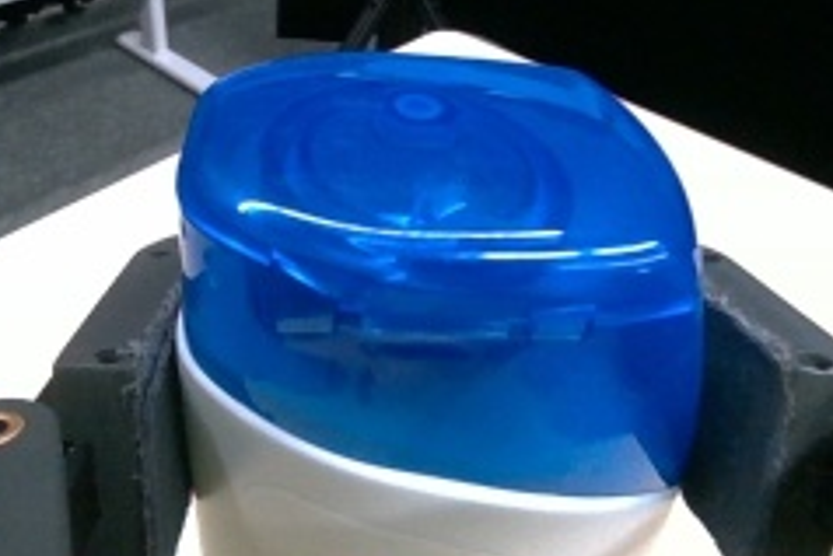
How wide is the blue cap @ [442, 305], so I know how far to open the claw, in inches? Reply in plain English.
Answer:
The width across the blue cap @ [442, 305] works out to 1.9 inches.
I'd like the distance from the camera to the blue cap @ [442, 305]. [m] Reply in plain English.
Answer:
The blue cap @ [442, 305] sits 0.065 metres from the camera.
